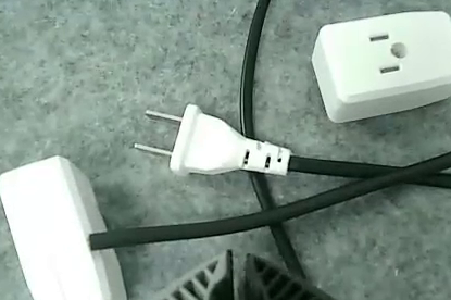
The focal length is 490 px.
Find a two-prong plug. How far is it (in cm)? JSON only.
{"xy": [209, 147], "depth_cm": 16.6}
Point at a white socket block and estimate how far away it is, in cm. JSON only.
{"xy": [52, 245], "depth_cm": 14.3}
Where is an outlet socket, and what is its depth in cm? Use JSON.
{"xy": [389, 64], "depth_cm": 16.5}
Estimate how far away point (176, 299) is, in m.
0.106
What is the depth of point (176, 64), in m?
0.188
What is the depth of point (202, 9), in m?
0.195
